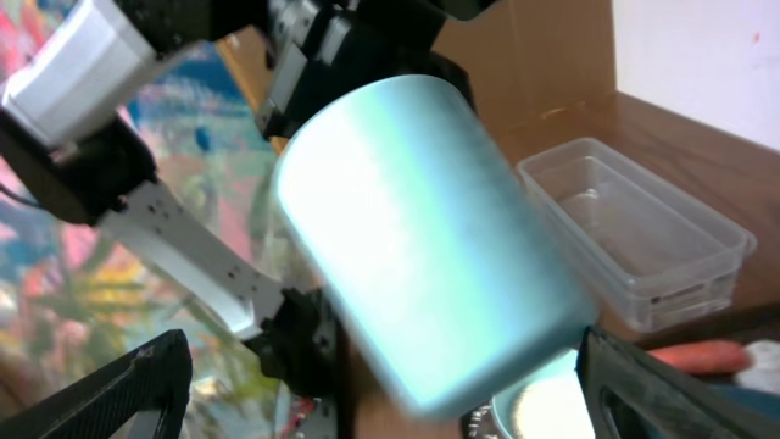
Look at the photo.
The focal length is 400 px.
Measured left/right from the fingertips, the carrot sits thirty-two centimetres right.
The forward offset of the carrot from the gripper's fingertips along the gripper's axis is twenty-two centimetres.
